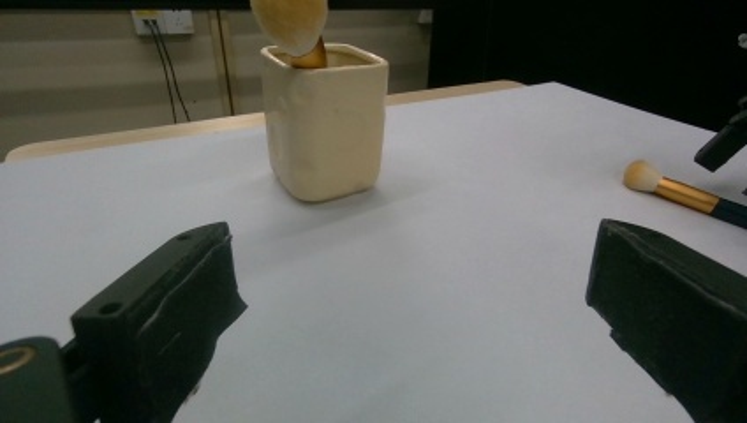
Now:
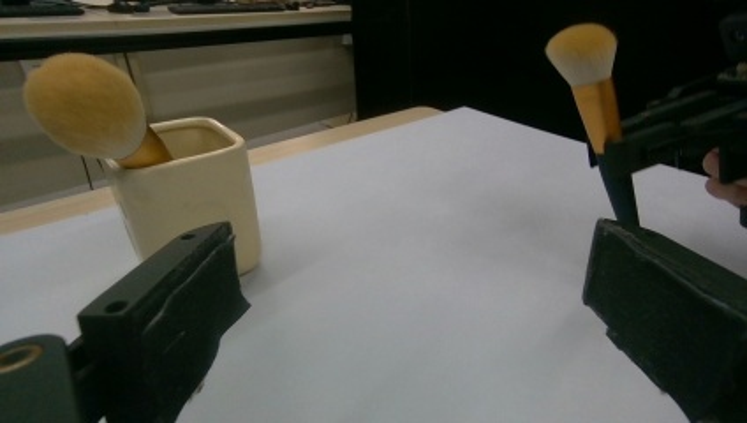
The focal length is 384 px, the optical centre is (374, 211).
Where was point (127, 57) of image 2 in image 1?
[220, 17]
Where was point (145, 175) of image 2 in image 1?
[312, 75]
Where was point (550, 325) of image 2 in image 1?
hidden
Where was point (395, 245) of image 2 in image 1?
[498, 187]
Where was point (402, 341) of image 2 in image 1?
[514, 259]
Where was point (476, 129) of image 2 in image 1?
[568, 102]
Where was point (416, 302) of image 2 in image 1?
[524, 232]
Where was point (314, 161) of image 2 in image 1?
[411, 112]
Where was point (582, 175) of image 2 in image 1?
[684, 151]
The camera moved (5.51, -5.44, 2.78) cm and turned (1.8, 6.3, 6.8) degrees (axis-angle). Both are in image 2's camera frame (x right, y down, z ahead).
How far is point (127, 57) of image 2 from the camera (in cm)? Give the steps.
Same point in image 1: (220, 17)
Lens distortion: small
Without the rotation = (220, 17) rotated by (-1.8, -6.3, -6.8) degrees = (149, 44)
Disparity in x = 149 - 127 = 22 px
Pixels from centre = 149 - 374 = -225 px
Depth = (focal length * move right - pixels from centre * move ahead) / disparity = (384 * 5.51 - (-225) * 2.78) / 22 = (2115.84 - (-625.5)) / 22 = 2741.34 / 22 = 124.6 cm
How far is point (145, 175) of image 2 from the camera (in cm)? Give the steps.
Same point in image 1: (312, 75)
Lens distortion: small
Without the rotation = (312, 75) rotated by (-1.8, -6.3, -6.8) degrees = (253, 96)
Disparity in x = 253 - 145 = 108 px
Pixels from centre = 253 - 374 = -121 px
Depth = (focal length * move right - pixels from centre * move ahead) / disparity = (384 * 5.51 - (-121) * 2.78) / 108 = (2115.84 - (-336.38)) / 108 = 2452.22 / 108 = 22.7 cm
